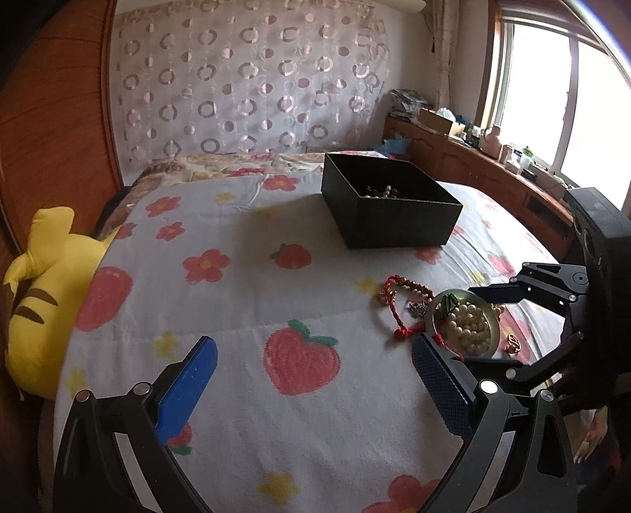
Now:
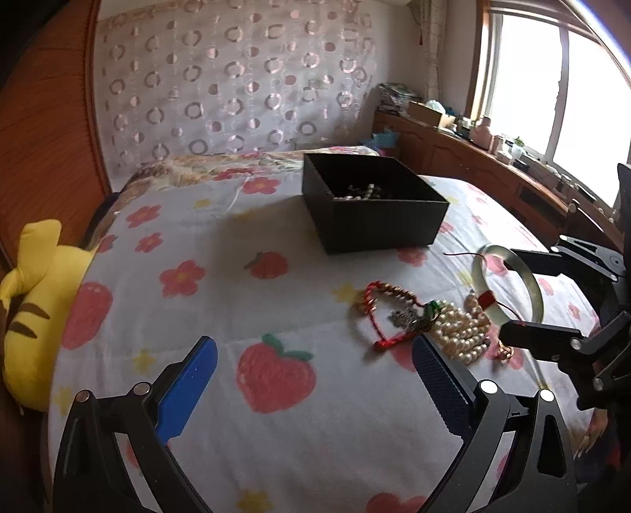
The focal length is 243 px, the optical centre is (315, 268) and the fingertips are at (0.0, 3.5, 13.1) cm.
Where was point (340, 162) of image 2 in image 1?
[359, 163]
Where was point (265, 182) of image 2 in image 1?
[284, 180]
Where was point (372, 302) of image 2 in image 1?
[392, 294]
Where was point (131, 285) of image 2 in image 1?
[153, 271]
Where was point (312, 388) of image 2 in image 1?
[336, 371]
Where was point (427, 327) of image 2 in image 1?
[443, 319]
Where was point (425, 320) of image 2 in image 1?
[441, 312]
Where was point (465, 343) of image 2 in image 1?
[476, 335]
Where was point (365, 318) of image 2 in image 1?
[386, 307]
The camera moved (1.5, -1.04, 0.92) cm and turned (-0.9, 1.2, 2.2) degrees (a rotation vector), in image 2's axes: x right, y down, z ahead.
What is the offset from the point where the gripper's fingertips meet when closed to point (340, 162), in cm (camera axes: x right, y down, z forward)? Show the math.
Same point in image 1: (359, 163)
Lens distortion: too large to triangulate
Depth by eye ≈ 28.1 cm
Right of the camera ≈ 3.1 cm
Down from the camera ≈ -13.1 cm
From the fingertips = (right, down, depth) - fingertips = (3.1, -13.1, 28.1) - (0.0, 3.5, 13.1) = (3.1, -16.6, 15.0) cm
Between the fingers? no
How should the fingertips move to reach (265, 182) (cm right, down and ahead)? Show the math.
Same point in image 1: (284, 180)
Lens distortion: too large to triangulate
Depth by eye ≈ 32.8 cm
Right of the camera ≈ -7.1 cm
Down from the camera ≈ -12.3 cm
From the fingertips = (right, down, depth) - fingertips = (-7.1, -12.3, 32.8) - (0.0, 3.5, 13.1) = (-7.1, -15.8, 19.7) cm
Between the fingers? no
